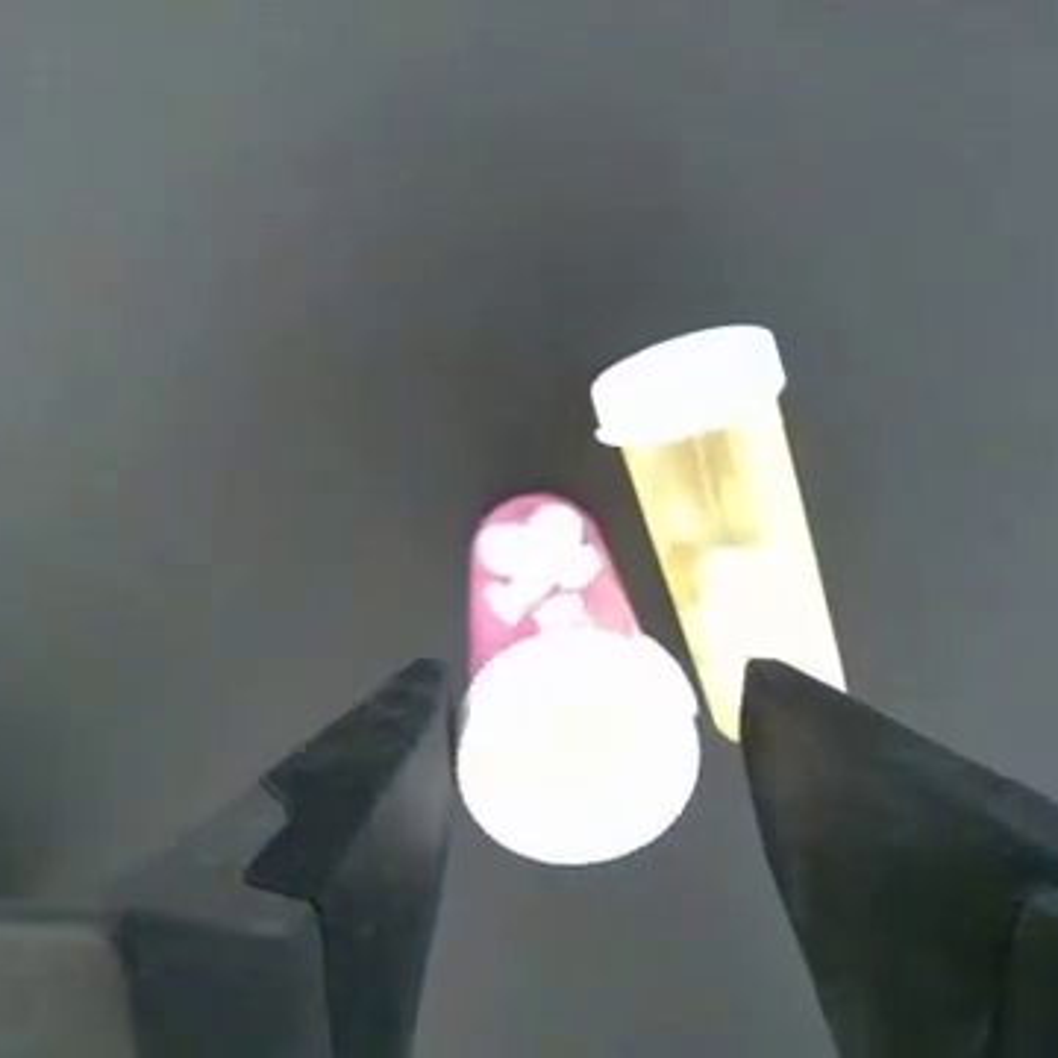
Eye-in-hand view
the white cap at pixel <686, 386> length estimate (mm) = 26
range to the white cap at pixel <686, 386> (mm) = 128
